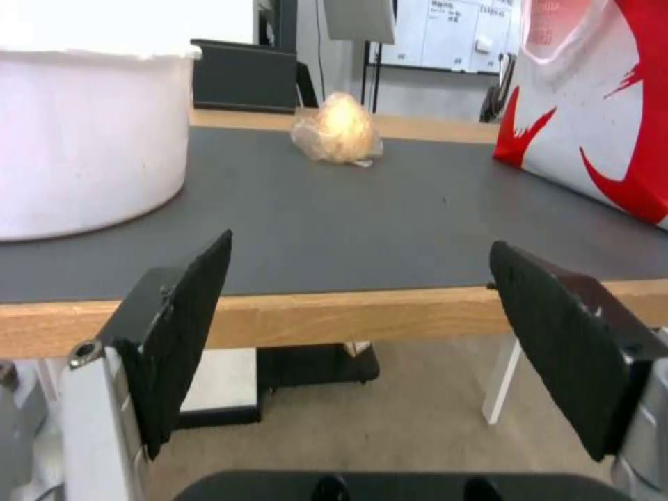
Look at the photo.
From where this photo was taken, how far away is pixel 298,225?
28.3 cm
For this image, is the camera closer to pixel 564,358 or not, when compared with pixel 357,199?
yes
Let me know the depth of pixel 312,219.
29.5 cm
distance camera pixel 531,232
31.8 cm
I'd like to know how much farther pixel 112,192 is than pixel 5,147 from where the camera is.
4.1 cm
